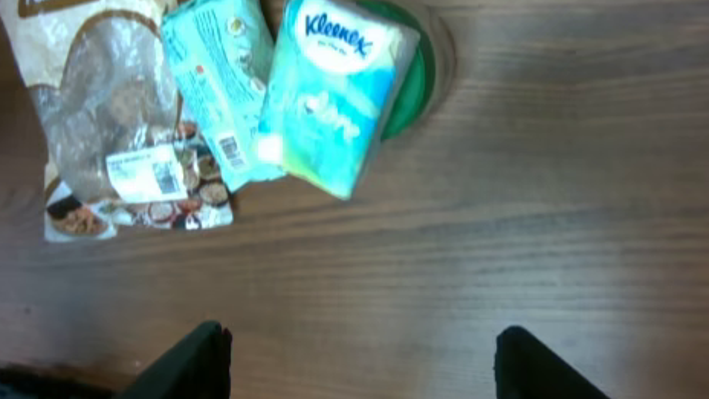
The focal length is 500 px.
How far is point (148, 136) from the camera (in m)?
0.339
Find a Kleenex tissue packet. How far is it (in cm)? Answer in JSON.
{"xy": [344, 49], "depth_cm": 19.1}
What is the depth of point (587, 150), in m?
0.280
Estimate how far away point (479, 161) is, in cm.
30.1
